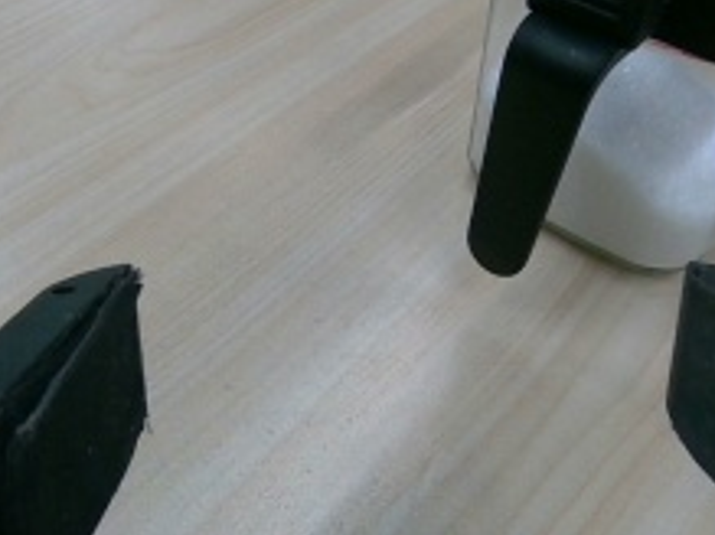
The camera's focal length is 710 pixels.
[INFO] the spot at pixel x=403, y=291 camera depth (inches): 7.3
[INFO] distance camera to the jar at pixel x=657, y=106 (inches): 6.1
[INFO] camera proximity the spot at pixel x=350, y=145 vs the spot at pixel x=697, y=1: spot at pixel x=697, y=1
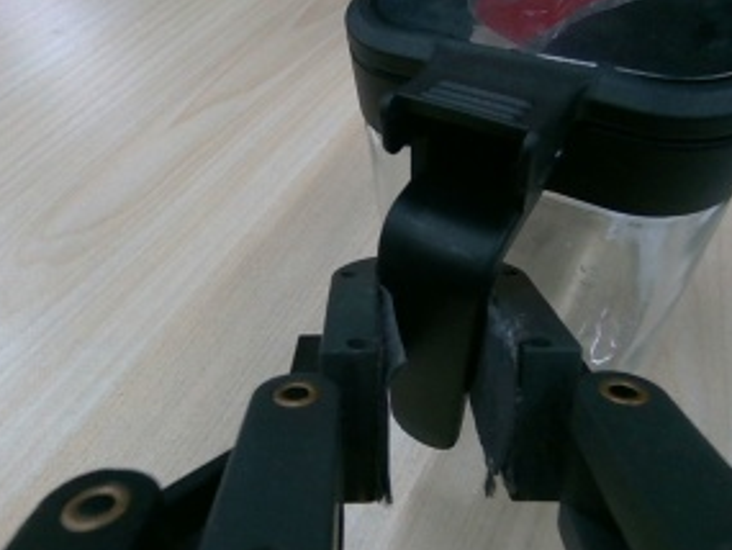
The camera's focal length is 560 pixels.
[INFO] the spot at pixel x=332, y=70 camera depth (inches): 9.7
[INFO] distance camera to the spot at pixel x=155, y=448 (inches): 5.8
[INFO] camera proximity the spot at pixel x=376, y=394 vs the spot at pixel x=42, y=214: spot at pixel x=376, y=394
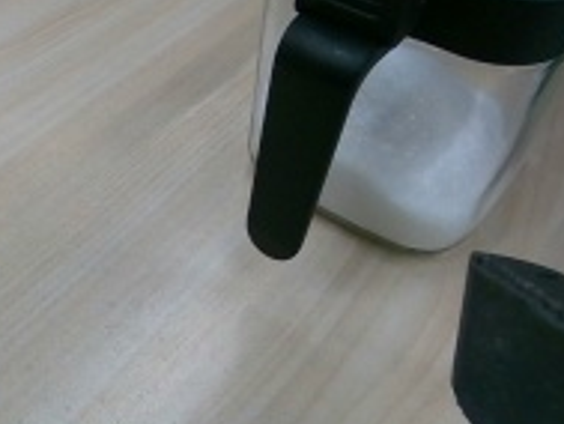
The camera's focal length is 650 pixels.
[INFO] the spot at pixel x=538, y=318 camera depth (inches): 3.5
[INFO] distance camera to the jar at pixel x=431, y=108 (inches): 6.4
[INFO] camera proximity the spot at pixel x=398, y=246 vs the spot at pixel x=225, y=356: spot at pixel x=225, y=356
